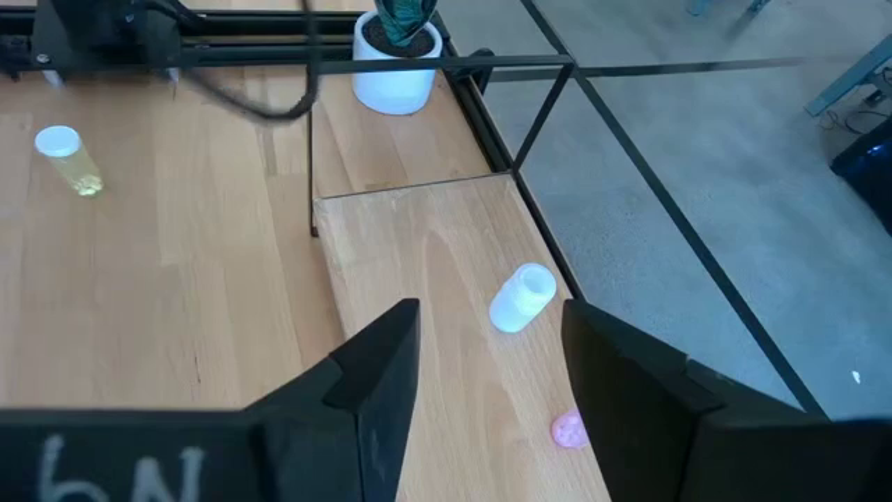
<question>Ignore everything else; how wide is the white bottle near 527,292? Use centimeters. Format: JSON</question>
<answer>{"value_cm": 3.3}</answer>
